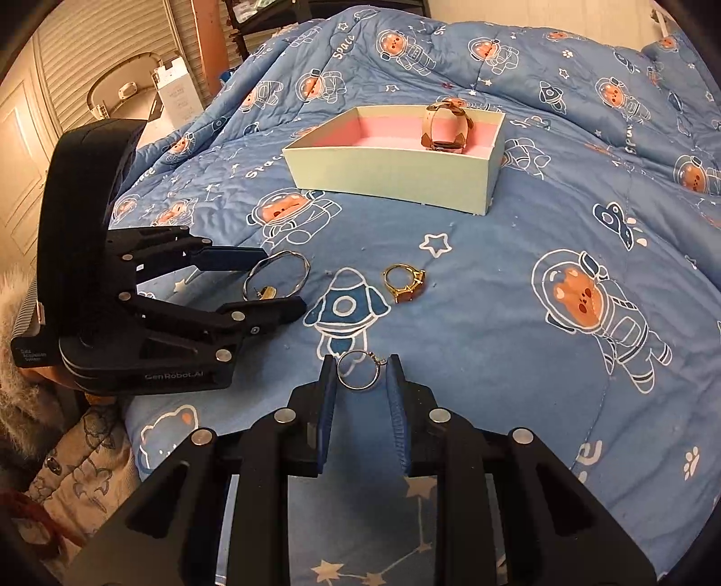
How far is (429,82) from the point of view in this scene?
421 mm

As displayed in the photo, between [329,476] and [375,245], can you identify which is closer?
[329,476]

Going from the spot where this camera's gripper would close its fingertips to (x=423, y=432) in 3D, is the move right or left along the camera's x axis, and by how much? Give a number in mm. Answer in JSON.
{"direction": "right", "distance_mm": 18}

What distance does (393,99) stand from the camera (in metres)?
0.431

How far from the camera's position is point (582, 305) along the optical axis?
12.8 centimetres

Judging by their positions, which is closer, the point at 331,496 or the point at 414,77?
the point at 331,496

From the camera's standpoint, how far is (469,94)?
15.70 inches

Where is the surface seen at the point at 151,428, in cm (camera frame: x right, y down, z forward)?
(-12.6, 8.3, 11.7)

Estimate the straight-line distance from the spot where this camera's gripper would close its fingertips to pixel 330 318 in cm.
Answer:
3.7

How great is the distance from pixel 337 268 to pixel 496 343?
0.351 ft

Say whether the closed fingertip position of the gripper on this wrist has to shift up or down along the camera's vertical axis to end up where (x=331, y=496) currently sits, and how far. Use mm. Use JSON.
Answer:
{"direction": "down", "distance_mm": 48}

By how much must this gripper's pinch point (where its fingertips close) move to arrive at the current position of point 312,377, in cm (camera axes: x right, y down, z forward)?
(-2.4, 0.6, 0.1)

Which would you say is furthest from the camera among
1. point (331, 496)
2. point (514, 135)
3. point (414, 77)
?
point (414, 77)

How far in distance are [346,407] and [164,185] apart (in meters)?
0.559

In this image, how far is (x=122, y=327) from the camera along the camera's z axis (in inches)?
3.41

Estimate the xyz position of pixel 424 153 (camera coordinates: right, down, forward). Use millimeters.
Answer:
(47, -100, 180)

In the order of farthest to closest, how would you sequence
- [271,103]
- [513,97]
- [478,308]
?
[271,103], [513,97], [478,308]

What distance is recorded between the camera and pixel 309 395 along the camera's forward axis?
89mm

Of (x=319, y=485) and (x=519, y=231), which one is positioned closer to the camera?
(x=319, y=485)

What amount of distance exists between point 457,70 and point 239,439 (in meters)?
0.598

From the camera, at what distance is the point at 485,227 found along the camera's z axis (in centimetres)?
18.3

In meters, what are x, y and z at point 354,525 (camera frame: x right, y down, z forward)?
(-0.002, 0.094, 0.082)

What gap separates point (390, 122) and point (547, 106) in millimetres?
298

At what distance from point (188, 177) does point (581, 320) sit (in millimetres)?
575

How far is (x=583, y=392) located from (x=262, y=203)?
30.8 cm

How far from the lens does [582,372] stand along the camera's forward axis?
0.341ft

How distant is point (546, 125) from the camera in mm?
318
